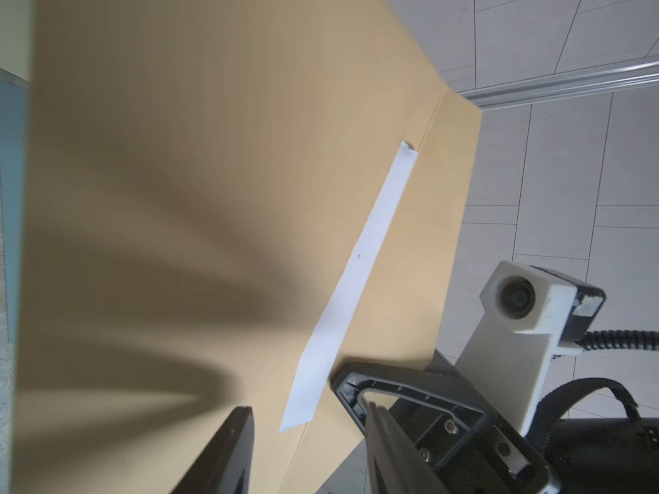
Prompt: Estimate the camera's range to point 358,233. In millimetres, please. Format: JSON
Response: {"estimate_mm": 111}

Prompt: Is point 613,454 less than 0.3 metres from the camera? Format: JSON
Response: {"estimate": true}

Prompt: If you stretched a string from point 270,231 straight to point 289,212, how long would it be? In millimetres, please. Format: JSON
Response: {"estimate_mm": 8}

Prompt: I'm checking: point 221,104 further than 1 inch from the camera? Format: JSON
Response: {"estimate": true}

